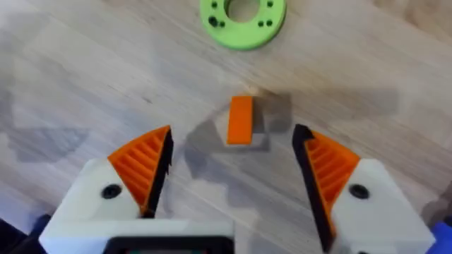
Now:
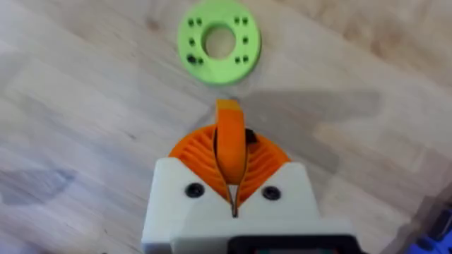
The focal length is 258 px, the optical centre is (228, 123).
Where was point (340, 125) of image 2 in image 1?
[367, 95]
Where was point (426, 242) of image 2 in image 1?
out of view
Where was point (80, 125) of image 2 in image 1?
[96, 87]
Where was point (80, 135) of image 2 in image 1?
[96, 97]
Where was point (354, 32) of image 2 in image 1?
out of view
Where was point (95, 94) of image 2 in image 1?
[112, 55]
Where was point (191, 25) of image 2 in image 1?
out of view
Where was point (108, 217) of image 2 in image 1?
hidden
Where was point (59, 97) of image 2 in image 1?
[76, 58]
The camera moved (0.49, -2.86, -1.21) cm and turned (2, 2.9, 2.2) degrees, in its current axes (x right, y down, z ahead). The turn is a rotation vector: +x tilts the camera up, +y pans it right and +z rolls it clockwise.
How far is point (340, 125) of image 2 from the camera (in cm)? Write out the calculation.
Match in image 1: (367, 95)
Lens distortion: small
Without the rotation = (367, 95) rotated by (-2, -2.9, -2.2) degrees = (349, 100)
Shift in y = 100 - 125 = -25 px
Pixels from centre = 100 - 123 = -23 px
Depth = (focal length * move down - pixels from centre * move ahead) / shift = (258 * (-2.86) - (-23) * (-1.21)) / (-25) = (-737.88 - 27.83) / (-25) = -765.71 / (-25) = 30.6 cm
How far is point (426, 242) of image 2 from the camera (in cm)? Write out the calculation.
Match in image 1: out of view, so can't triangulate
Estimated depth ≈ 27.8 cm
